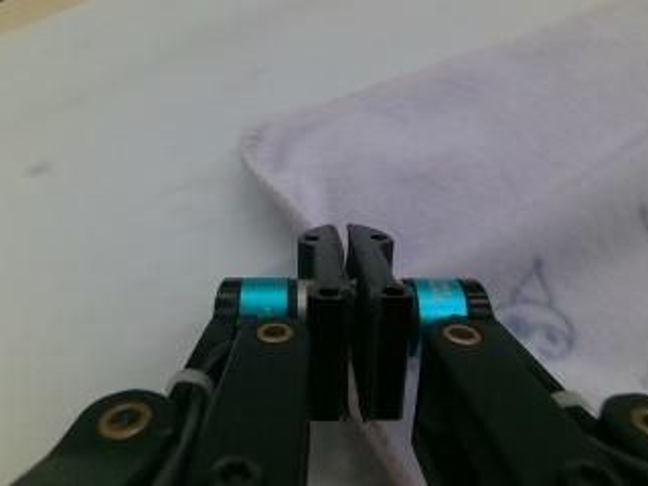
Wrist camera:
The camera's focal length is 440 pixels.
How much extra depth does the point at (244, 25) have over the point at (460, 377)? Give it in centimetres.

~11 cm.

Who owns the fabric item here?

Can't tell from the photo

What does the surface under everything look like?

A plain, whitish flat surface

The point at (584, 320) and the point at (130, 120): which of them is farther from the lens?

The point at (130, 120).

camera to the point at (549, 383) distance pls
Give it in centimetres.

~7 cm.

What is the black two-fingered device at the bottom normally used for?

It is normally used for gripping and picking up objects.

Depth-wise, how much farther is the point at (19, 98) than the towel at (515, 173)? Give it in centimetres.

~5 cm.

